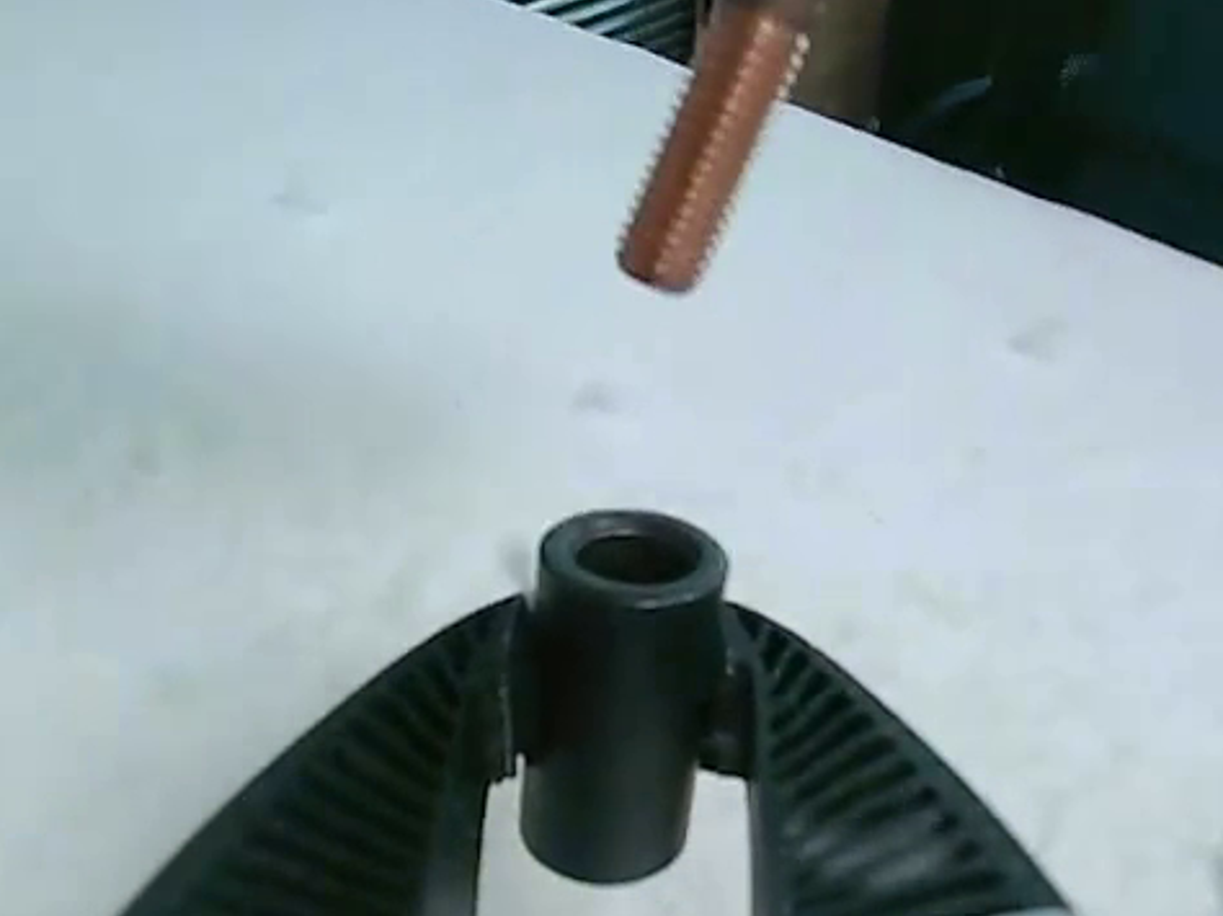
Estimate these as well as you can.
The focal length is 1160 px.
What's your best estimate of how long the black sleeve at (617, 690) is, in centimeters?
4 centimetres end to end.
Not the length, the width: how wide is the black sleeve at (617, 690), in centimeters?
Something like 2 centimetres.
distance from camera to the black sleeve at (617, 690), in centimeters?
I'd say 12 centimetres.
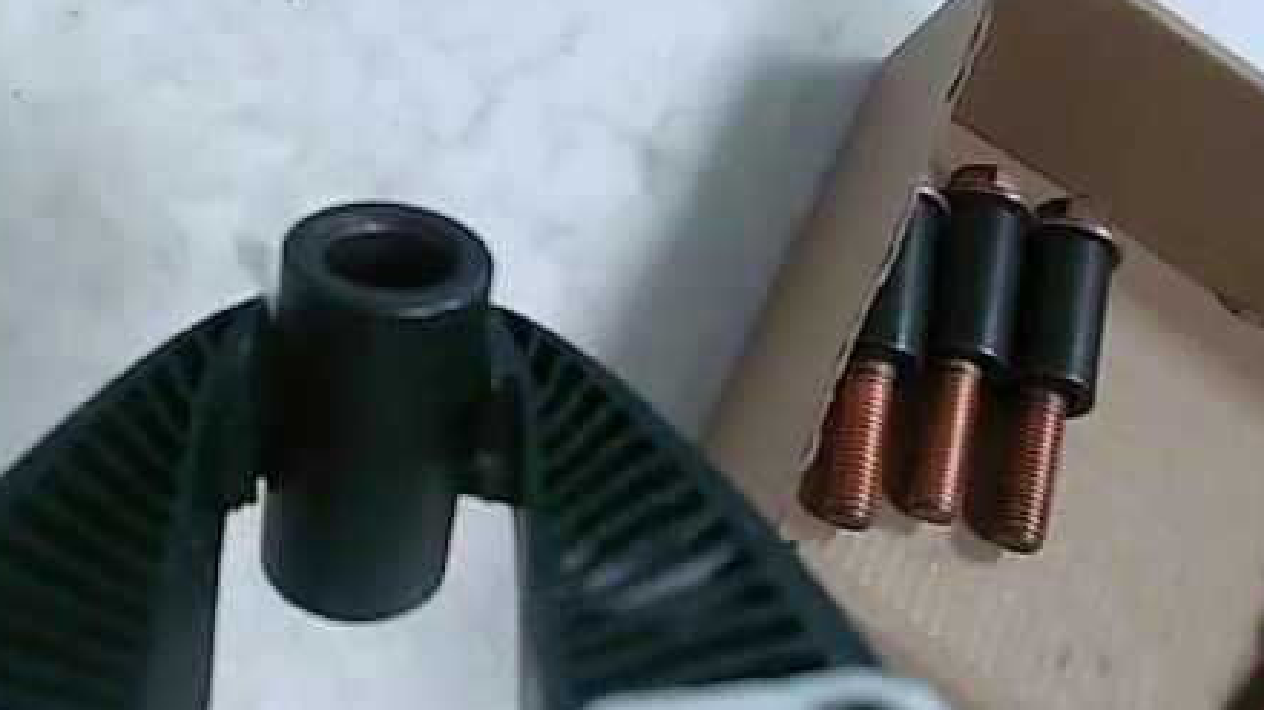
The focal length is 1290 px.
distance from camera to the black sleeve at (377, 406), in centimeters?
I'd say 12 centimetres.
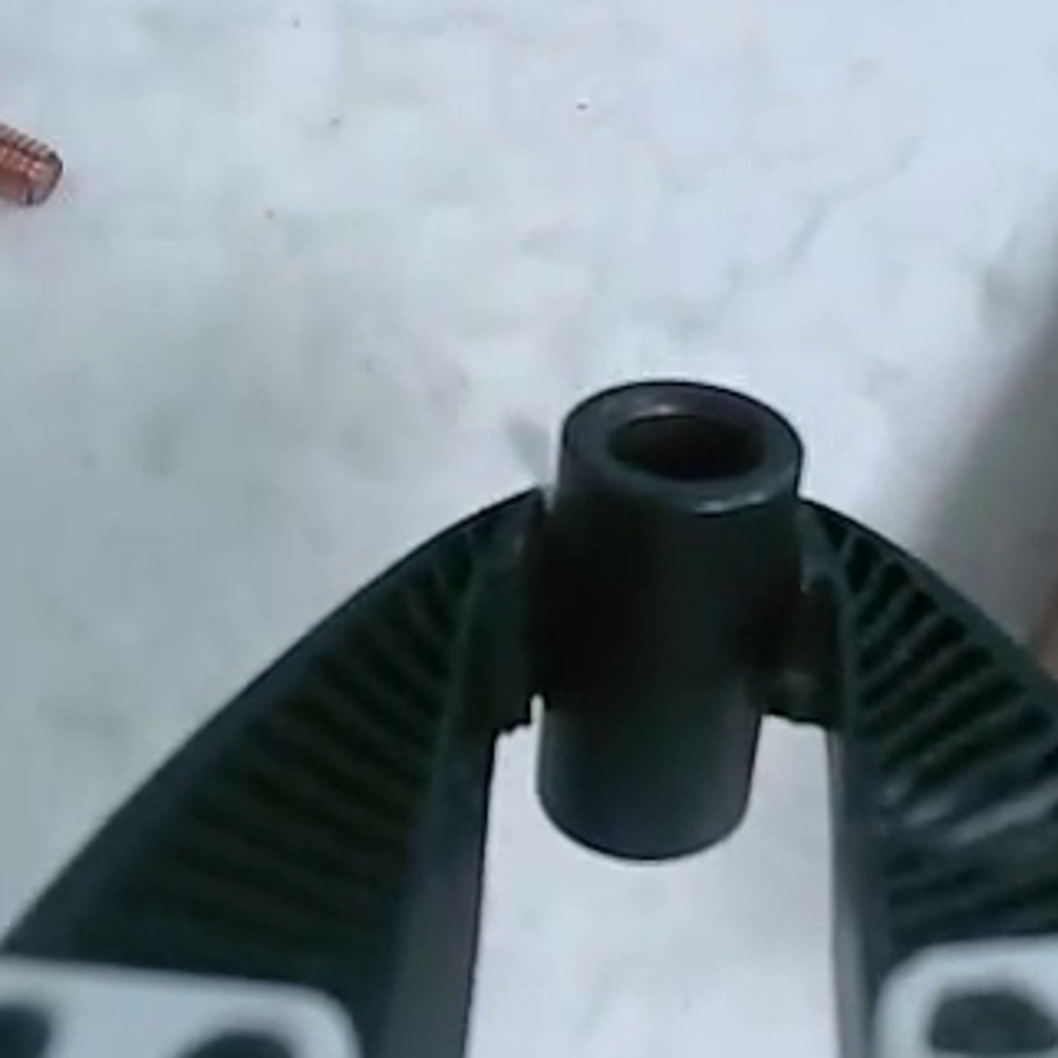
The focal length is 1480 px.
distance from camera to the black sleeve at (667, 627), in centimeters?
I'd say 12 centimetres.
